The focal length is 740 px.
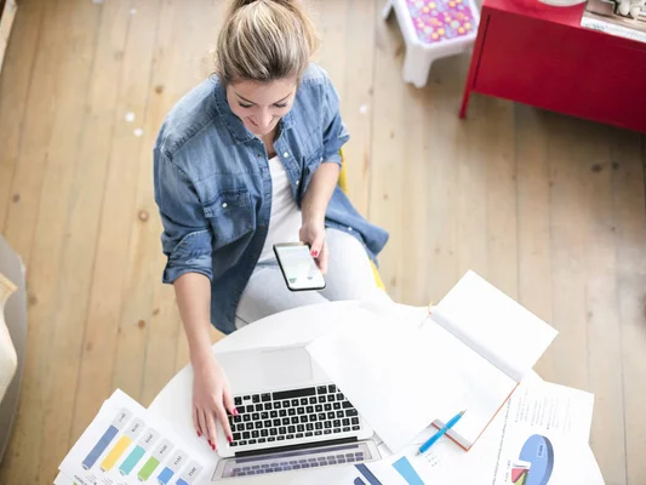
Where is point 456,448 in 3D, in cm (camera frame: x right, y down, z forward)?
(25, 38, 138)

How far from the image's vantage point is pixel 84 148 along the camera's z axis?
244 centimetres

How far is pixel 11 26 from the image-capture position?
2619 mm

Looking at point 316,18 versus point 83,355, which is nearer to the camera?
point 83,355

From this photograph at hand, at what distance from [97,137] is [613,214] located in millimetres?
1699

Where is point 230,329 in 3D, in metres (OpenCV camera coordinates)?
(-0.22, 0.21, 1.77)

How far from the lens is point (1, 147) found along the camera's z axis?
2439 mm

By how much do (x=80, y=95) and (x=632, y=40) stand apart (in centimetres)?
175

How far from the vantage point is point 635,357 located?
2163 millimetres

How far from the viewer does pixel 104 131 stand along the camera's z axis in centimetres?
247

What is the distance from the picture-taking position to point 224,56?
1.31 meters

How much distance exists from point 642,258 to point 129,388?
5.25 feet

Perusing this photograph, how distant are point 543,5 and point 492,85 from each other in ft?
1.11

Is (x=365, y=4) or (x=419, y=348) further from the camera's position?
(x=365, y=4)

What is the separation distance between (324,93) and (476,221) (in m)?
0.93

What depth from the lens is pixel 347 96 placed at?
2516 mm

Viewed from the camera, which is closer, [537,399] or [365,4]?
[537,399]

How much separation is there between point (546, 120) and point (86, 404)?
1717mm

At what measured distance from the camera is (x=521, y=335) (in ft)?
4.70

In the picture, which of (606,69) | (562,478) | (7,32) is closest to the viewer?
(562,478)

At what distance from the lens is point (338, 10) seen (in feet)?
8.72

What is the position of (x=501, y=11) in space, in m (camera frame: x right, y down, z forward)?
(0.48, -0.63, 2.01)

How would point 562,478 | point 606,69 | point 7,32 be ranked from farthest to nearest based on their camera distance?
point 7,32 > point 606,69 > point 562,478
